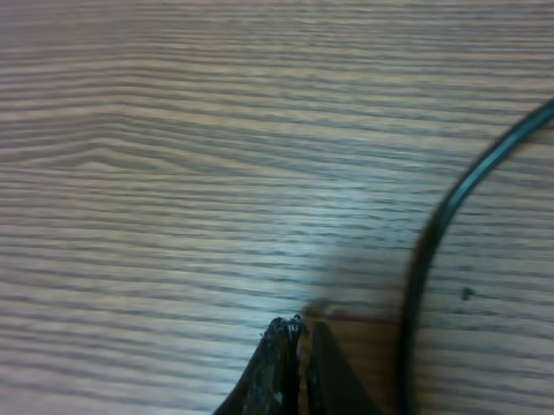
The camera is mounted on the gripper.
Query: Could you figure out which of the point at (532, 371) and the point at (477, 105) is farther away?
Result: point at (477, 105)
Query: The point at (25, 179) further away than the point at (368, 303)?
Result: yes
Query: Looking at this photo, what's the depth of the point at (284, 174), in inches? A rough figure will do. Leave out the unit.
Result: 5
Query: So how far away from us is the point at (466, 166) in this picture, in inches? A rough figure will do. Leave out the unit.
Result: 5
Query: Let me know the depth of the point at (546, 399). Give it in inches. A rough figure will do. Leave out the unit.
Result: 4
